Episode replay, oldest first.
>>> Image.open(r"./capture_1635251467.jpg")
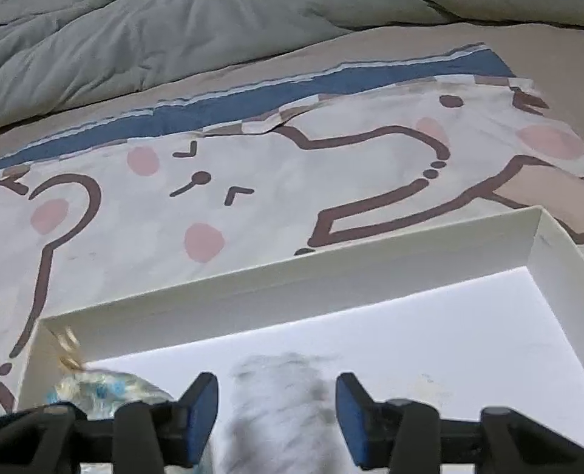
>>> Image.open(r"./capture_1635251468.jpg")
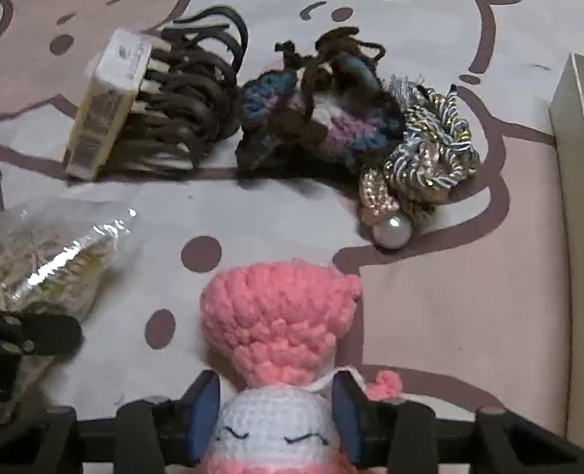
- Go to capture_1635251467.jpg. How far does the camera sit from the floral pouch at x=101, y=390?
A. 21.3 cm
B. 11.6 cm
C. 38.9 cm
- A
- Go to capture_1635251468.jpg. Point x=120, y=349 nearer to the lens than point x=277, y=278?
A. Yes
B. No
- B
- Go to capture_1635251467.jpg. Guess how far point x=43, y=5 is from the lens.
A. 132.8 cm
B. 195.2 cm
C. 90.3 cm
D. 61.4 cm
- D
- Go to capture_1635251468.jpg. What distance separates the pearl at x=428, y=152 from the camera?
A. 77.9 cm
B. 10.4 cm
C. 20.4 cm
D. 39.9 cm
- C
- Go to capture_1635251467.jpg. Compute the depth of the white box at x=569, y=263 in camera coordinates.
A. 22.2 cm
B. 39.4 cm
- A
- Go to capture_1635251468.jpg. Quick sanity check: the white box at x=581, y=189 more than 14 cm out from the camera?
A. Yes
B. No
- A
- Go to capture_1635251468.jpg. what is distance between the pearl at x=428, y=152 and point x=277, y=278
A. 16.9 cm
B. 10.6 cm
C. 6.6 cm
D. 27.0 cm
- B
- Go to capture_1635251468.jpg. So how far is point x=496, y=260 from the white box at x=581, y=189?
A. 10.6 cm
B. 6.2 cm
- B
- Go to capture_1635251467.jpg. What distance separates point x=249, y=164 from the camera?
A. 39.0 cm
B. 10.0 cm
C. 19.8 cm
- A
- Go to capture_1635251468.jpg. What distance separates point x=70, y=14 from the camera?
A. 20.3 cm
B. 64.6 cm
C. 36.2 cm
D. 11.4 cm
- C
